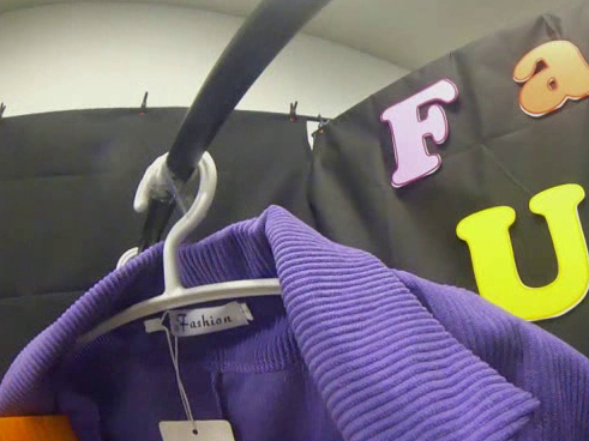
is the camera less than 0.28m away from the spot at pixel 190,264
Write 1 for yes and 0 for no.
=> 1
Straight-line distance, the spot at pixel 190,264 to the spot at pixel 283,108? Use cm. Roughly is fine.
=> 168cm
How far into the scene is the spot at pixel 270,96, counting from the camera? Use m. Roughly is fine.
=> 2.08m
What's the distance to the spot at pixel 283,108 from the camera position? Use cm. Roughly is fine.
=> 175cm
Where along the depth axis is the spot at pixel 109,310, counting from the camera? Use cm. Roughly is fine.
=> 19cm
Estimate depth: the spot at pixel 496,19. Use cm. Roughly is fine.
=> 248cm
